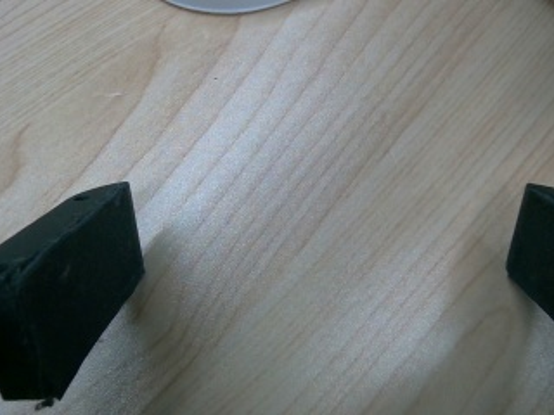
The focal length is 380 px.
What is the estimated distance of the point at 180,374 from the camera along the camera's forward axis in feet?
0.288

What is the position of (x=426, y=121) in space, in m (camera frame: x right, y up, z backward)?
(0.045, 0.026, -0.110)

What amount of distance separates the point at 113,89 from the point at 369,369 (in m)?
0.108

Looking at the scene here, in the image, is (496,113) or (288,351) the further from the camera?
(496,113)

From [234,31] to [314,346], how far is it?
10.1cm

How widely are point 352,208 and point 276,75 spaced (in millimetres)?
50

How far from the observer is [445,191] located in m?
0.102

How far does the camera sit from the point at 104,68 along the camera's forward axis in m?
0.121

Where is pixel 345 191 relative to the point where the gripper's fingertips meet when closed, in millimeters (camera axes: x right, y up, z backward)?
(3, 7, 8)

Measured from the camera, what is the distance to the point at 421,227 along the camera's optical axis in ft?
0.322

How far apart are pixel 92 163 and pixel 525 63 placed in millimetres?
137

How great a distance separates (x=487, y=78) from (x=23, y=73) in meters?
0.146

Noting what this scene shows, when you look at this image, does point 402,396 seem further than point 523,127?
No

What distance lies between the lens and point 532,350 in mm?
86

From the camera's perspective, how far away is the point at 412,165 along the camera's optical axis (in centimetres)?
10.5

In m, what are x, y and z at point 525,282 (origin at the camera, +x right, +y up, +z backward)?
(0.057, -0.017, -0.083)

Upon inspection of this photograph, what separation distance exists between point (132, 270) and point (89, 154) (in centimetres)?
4.6

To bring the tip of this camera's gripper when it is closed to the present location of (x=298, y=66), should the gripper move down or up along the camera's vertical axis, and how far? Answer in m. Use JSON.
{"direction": "up", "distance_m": 0.047}

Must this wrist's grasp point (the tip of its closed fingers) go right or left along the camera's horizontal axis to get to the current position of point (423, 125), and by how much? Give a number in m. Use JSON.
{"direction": "right", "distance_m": 0.027}

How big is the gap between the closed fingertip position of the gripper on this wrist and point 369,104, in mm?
36

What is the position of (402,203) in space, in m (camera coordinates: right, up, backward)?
(0.034, 0.001, -0.101)

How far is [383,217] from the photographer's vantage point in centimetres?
10.0

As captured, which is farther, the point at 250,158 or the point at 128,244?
the point at 250,158

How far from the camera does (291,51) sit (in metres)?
0.121

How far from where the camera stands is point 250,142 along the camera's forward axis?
0.110 m
